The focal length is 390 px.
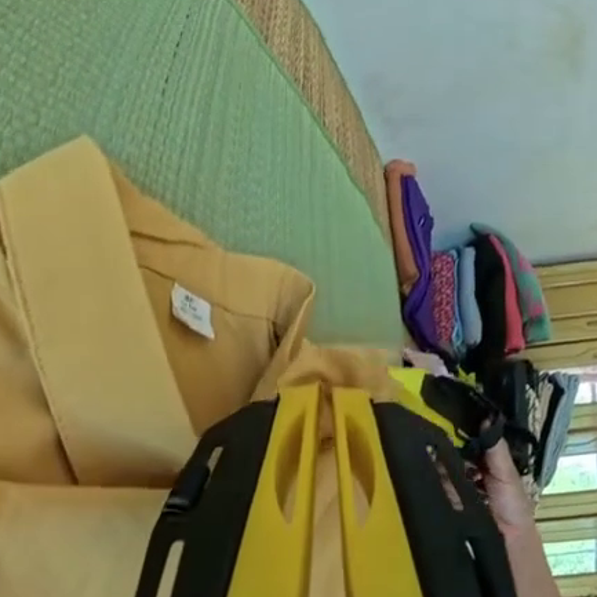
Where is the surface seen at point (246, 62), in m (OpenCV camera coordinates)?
(-0.067, -0.294, 0.446)

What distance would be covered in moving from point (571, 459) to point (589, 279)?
3.246 ft

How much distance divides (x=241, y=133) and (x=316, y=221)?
0.608 feet

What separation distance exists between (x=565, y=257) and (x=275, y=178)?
2044mm

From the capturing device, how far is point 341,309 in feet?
1.899

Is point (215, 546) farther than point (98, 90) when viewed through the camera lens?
No

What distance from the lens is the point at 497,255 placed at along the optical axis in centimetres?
153.3

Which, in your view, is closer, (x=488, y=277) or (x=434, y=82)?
(x=434, y=82)

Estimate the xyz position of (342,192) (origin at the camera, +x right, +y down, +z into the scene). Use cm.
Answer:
(7.8, -19.8, 71.4)

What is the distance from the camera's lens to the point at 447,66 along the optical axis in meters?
0.897

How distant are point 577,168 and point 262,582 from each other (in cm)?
163.4

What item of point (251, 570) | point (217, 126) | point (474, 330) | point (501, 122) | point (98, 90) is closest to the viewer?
point (251, 570)

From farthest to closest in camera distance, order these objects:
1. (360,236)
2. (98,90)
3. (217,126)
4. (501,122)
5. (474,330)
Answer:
(474,330), (501,122), (360,236), (217,126), (98,90)

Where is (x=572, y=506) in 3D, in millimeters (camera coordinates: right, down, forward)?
(1428, 990, 1459)

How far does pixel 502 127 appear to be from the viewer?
1.077m

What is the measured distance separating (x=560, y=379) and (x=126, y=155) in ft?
5.638

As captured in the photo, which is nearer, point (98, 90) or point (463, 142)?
point (98, 90)

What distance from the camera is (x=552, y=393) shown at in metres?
1.359

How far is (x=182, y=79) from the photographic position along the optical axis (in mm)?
318

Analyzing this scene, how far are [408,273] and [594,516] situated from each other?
1.676 m

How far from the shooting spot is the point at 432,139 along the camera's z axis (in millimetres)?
1163

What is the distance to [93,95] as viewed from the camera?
0.223m

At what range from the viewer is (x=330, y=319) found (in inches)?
20.61
